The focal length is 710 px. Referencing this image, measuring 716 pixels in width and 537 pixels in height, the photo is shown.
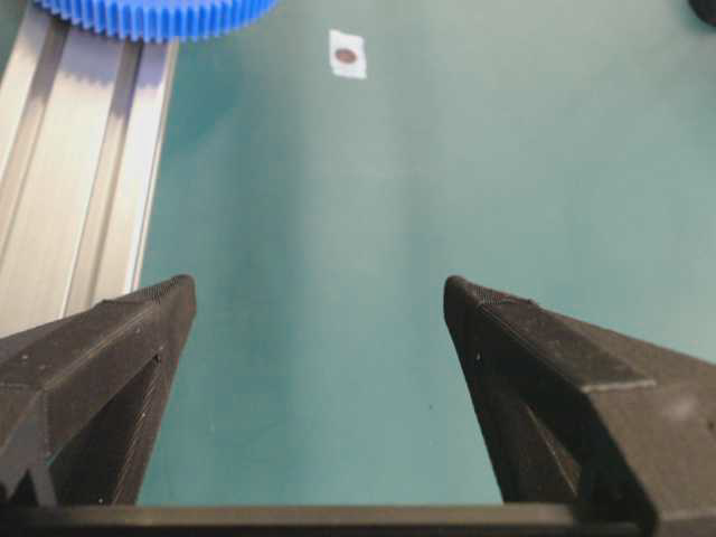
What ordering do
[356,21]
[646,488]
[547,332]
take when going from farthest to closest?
[356,21], [547,332], [646,488]

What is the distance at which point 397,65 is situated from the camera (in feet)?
1.100

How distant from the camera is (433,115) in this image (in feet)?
1.047

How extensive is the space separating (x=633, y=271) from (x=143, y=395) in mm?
221

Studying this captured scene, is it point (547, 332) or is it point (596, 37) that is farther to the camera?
point (596, 37)

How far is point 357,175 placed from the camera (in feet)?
0.933

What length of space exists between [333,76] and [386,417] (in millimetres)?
162

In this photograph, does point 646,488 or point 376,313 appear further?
point 376,313

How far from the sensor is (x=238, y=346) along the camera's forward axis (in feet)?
0.745

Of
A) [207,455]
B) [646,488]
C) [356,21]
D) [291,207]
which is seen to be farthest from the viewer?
[356,21]

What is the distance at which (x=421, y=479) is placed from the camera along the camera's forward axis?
0.217 meters

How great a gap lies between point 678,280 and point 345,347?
15.1 cm

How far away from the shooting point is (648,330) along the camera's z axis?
274 mm

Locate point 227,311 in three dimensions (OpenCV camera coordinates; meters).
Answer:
(-0.038, 0.016, 0.233)

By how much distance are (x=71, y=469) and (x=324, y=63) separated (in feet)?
0.780

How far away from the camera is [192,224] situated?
250 millimetres

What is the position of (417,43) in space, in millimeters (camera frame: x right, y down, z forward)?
(36, -109, 351)

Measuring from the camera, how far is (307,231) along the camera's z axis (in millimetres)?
261

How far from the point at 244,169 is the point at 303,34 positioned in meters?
0.094

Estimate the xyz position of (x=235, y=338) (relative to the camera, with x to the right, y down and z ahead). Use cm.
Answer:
(-3.5, 2.4, 22.8)

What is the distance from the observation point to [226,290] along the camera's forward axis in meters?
0.238

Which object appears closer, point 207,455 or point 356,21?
point 207,455

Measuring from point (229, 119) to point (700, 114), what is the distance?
249 mm
